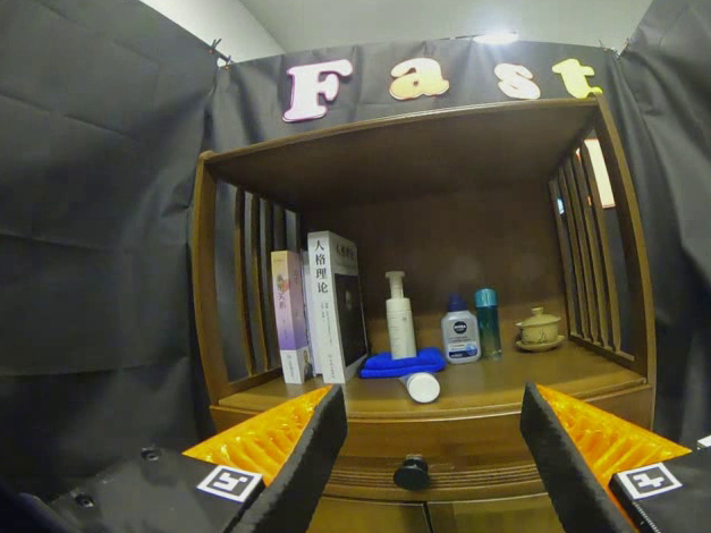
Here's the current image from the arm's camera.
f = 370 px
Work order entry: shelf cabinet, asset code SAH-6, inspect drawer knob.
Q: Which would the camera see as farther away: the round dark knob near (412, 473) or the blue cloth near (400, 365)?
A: blue cloth
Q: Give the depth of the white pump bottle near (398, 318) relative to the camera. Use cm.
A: 62.0
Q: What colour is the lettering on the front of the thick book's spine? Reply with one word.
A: Black
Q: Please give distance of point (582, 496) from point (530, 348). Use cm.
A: 55.8
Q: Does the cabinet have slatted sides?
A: Yes, it has vertical slats.
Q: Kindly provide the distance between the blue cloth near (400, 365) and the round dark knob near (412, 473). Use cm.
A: 24.6
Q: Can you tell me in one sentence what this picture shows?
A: A gripper with two orange-padded fingers faces a wooden cabinet holding books, bottles, a folded cloth and a lidded cup, with decorative letters hung above it.
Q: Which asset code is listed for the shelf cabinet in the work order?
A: SAH-6
